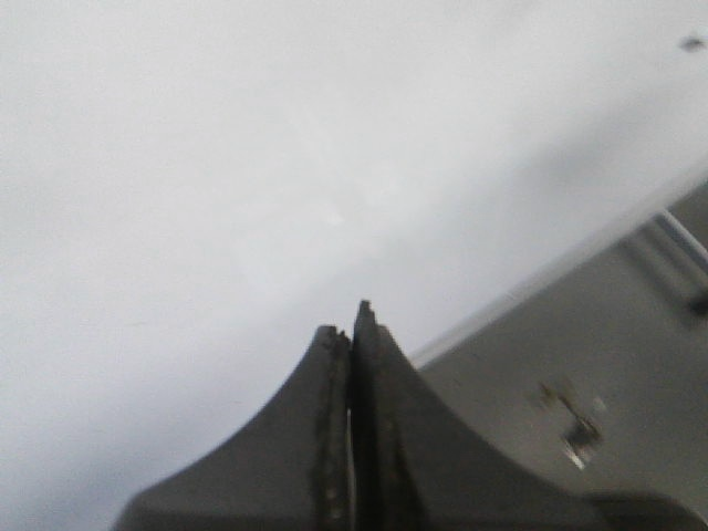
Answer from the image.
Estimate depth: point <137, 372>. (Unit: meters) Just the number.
0.349
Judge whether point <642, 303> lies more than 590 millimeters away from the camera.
Yes.
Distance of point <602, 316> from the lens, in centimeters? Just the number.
119.8
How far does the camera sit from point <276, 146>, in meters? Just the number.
0.321
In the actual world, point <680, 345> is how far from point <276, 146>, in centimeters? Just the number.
116.2
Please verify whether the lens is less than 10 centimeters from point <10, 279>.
No.
